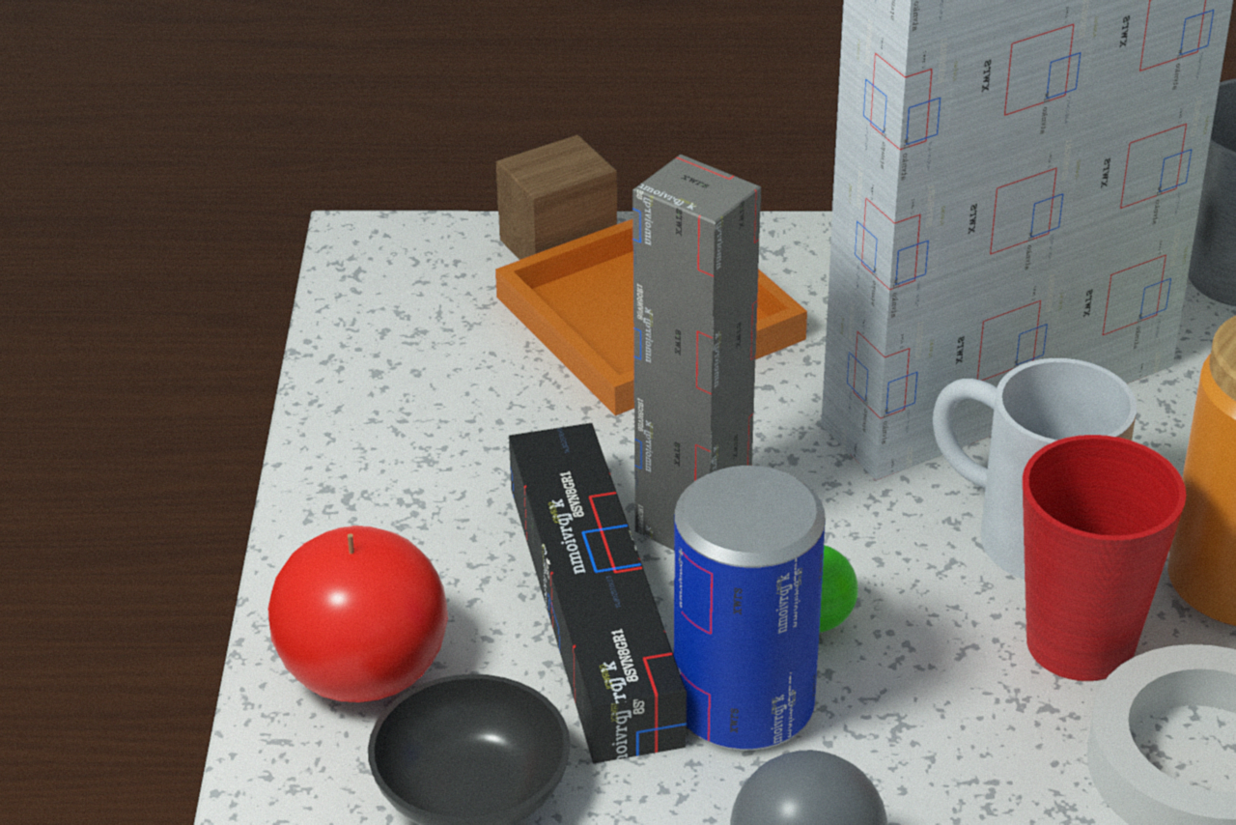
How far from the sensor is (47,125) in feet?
9.297

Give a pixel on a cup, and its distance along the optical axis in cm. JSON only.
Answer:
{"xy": [1090, 572], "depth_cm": 113.6}

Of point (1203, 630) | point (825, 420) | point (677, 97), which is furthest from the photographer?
point (677, 97)

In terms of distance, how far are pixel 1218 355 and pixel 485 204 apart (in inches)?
63.86

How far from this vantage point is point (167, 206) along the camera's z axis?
2706 mm

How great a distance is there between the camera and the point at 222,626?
2.200 meters

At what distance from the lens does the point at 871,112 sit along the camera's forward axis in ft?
3.897

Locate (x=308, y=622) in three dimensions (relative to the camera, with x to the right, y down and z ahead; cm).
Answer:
(-14.0, 9.5, 113.8)

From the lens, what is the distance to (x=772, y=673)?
112.3 cm

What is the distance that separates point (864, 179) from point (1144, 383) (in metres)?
0.245

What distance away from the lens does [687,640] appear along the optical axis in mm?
1128

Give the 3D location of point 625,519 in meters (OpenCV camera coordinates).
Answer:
(0.004, 0.052, 1.225)

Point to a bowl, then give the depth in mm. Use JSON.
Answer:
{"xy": [469, 751], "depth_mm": 1153}

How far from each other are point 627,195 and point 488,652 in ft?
5.075

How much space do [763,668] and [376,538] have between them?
0.620 feet

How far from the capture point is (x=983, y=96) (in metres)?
1.183

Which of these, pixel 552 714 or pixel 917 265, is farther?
pixel 917 265

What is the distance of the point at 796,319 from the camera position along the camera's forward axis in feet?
4.541

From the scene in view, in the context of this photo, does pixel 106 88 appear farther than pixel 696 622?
Yes
